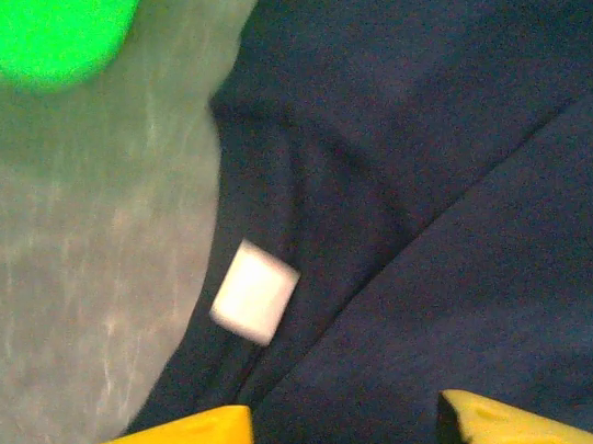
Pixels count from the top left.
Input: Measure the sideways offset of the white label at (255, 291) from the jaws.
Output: 0.031m to the left
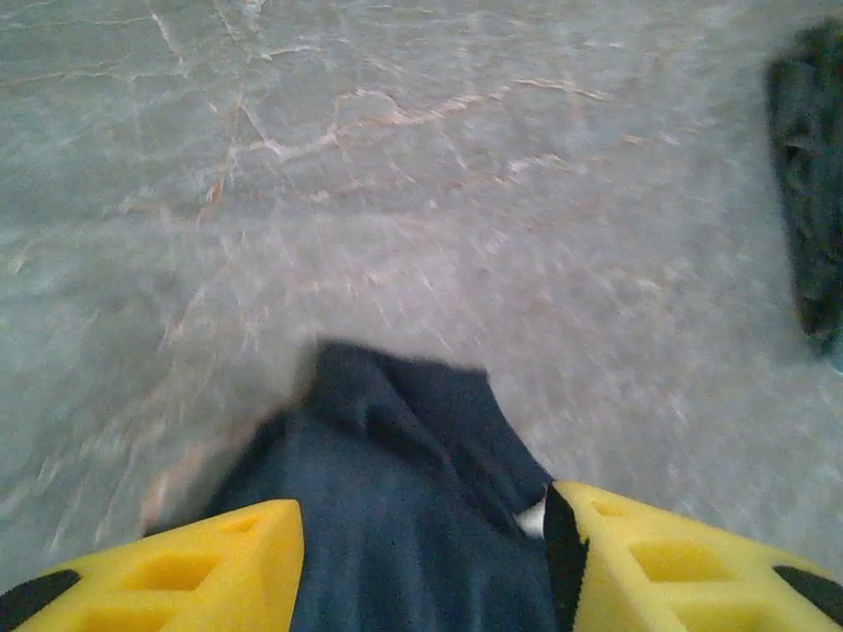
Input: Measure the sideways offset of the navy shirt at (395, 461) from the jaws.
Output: 0.010m to the left
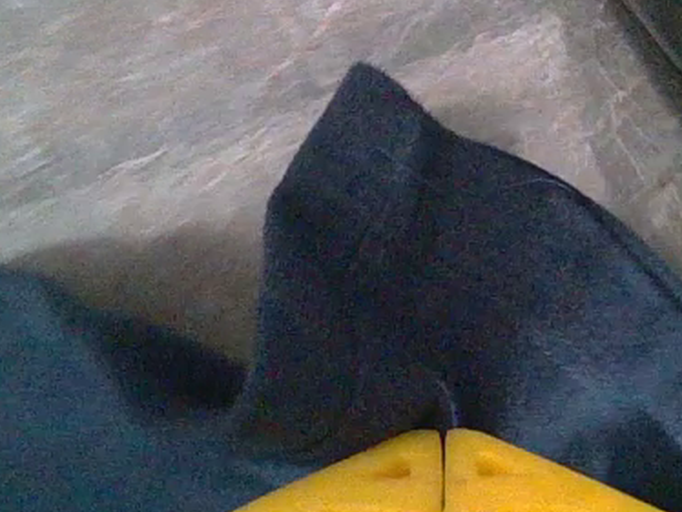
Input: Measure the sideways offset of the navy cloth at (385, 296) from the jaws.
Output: 0.011m to the left
